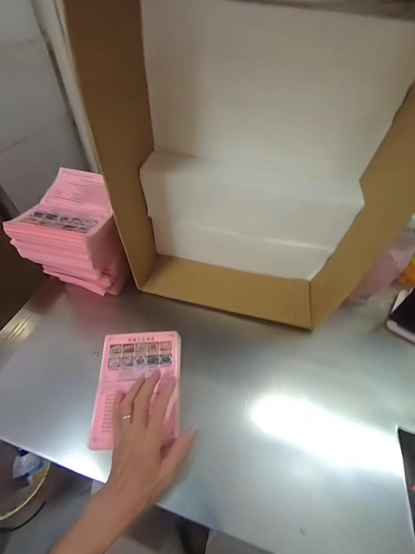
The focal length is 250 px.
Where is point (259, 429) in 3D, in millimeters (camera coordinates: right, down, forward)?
(97, 285, 471)

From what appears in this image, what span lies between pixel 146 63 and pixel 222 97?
13.0 cm

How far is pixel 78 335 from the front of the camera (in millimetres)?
587

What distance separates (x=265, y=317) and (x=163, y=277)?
0.748 feet

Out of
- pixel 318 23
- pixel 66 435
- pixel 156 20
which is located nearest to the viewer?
pixel 156 20

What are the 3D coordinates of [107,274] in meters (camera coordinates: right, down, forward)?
(-0.181, -0.004, 0.459)

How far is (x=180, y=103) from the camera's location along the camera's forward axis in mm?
419

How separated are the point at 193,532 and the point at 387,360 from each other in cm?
48.1

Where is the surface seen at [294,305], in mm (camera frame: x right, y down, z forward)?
(169, 55, 491)

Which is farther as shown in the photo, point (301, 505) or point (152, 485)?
point (301, 505)

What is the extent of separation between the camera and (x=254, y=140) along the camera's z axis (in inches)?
18.36

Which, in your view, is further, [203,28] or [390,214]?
[203,28]

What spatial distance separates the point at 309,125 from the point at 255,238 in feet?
0.706

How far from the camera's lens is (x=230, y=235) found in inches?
20.61

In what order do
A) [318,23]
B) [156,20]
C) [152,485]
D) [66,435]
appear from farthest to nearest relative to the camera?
[66,435], [318,23], [156,20], [152,485]

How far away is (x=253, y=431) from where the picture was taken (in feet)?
1.550

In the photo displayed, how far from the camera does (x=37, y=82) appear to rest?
23.27 inches

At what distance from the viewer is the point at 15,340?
0.458 meters

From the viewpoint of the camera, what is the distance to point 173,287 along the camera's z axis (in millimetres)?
533

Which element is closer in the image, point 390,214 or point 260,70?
point 390,214

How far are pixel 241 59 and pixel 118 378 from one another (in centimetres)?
55.1

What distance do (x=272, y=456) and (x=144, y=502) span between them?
0.251 m

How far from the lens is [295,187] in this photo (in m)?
0.477
